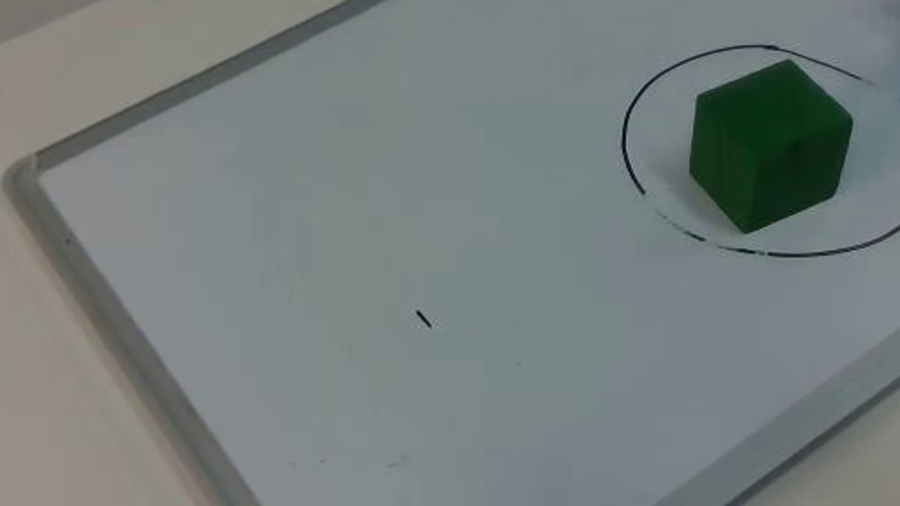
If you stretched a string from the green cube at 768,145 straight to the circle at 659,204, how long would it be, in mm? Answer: 68
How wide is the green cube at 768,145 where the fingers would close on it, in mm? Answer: 74
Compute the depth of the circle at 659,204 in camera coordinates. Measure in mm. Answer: 536
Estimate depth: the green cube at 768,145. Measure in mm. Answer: 482
